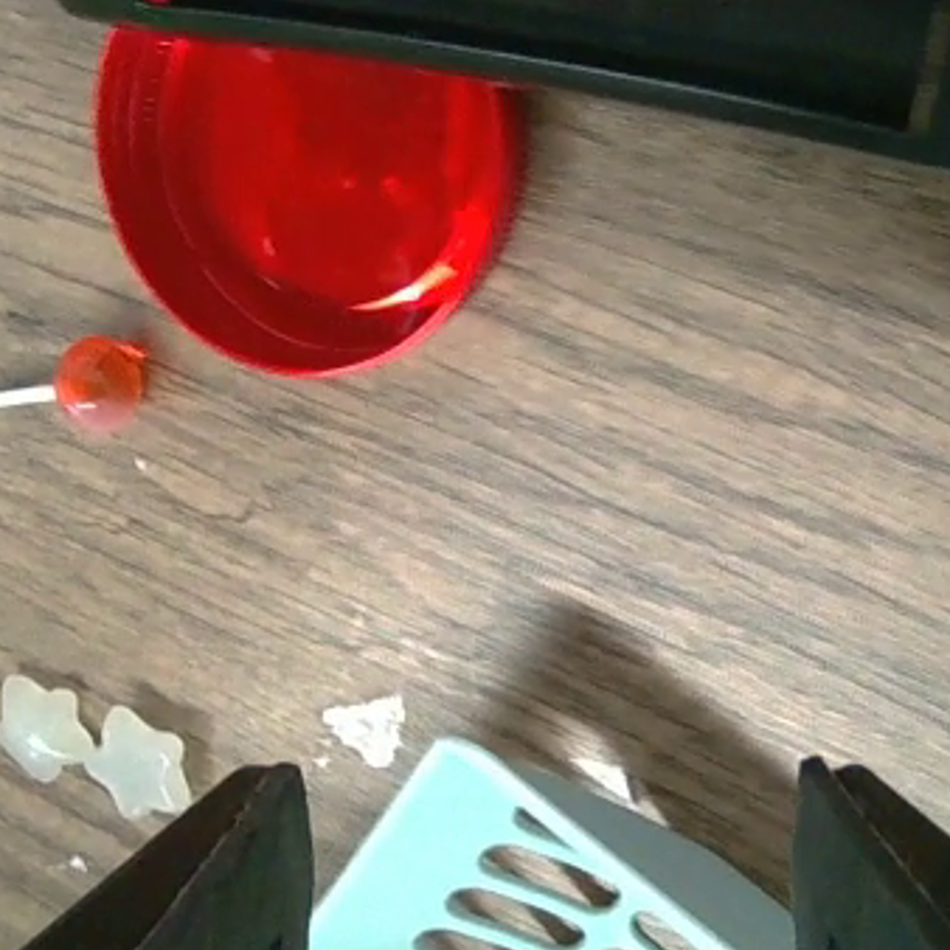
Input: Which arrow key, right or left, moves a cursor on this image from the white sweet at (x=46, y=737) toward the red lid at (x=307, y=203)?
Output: Right
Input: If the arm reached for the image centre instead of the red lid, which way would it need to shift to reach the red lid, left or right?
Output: Left
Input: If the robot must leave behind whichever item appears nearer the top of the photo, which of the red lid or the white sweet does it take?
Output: The white sweet
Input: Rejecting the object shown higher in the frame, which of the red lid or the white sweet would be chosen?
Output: The white sweet
